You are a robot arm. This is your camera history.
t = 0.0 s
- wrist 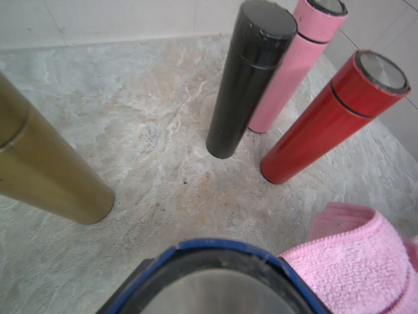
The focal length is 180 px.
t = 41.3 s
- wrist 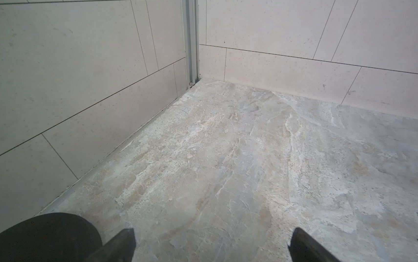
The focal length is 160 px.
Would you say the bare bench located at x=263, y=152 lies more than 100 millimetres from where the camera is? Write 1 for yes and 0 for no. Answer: 1
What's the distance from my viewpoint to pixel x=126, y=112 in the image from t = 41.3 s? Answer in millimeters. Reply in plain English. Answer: 313 millimetres.
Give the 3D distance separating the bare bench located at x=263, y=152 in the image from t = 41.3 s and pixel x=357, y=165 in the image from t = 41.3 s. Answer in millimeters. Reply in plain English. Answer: Looks like 136 millimetres.
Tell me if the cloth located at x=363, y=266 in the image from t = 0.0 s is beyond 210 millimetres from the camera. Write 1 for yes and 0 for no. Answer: 0
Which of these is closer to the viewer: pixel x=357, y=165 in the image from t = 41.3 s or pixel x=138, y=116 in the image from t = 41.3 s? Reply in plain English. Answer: Should be pixel x=357, y=165 in the image from t = 41.3 s.
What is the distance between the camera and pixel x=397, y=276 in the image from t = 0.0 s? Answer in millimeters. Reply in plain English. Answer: 119 millimetres from the camera.
